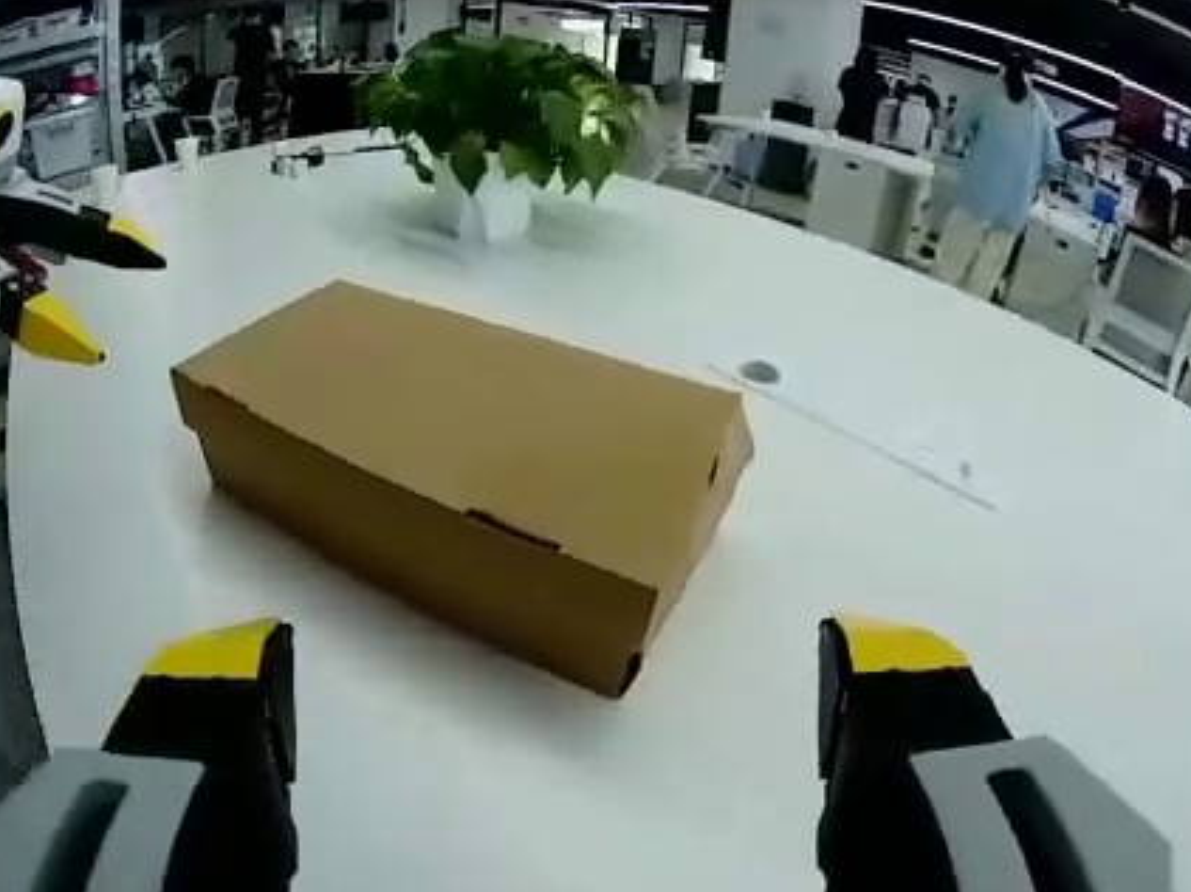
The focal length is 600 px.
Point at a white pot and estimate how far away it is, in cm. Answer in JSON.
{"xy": [500, 210], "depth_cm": 79.2}
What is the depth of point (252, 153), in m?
1.43
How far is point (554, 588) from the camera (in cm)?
22.2
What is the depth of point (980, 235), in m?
2.09
